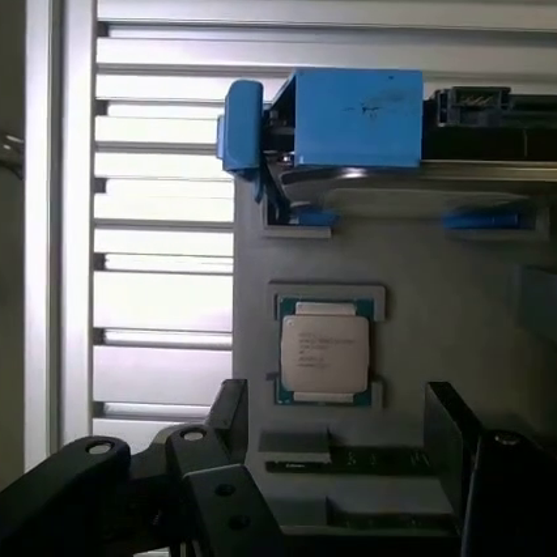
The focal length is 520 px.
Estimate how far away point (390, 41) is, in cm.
26.1
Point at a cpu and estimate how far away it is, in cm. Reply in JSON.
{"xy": [324, 349], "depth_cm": 24.7}
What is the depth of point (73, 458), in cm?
9.1
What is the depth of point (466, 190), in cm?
13.4
